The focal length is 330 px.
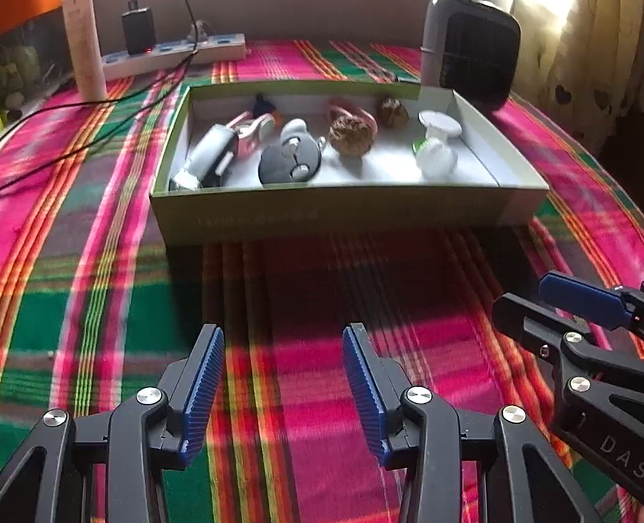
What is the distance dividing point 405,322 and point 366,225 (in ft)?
0.180

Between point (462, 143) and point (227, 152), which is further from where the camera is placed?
point (462, 143)

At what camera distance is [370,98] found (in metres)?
0.259

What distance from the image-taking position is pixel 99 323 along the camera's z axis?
128 mm

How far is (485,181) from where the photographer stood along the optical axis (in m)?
0.230

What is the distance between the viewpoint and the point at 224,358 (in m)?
0.129

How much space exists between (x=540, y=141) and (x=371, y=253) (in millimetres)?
313

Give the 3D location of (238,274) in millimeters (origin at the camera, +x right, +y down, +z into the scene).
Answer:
(-40, 6, 155)

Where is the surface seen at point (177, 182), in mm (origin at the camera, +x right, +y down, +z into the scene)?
(-72, -40, 151)

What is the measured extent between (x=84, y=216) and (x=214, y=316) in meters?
0.120

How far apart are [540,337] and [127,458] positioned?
0.449ft

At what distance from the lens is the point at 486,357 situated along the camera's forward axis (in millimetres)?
140

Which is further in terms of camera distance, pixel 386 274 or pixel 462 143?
pixel 462 143

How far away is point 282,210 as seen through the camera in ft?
0.496

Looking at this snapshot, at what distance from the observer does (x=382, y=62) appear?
0.422 m

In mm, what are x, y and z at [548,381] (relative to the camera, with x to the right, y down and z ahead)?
(118, 61, 132)

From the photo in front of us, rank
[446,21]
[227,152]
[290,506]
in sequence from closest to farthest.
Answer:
[290,506] < [227,152] < [446,21]

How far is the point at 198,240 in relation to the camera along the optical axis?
159mm

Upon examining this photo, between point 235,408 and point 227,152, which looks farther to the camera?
point 227,152

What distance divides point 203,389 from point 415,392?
2.30 inches

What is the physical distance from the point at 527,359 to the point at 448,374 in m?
0.049

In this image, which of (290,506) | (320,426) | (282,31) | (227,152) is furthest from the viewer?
(282,31)

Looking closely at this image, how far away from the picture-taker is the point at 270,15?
1.565 ft
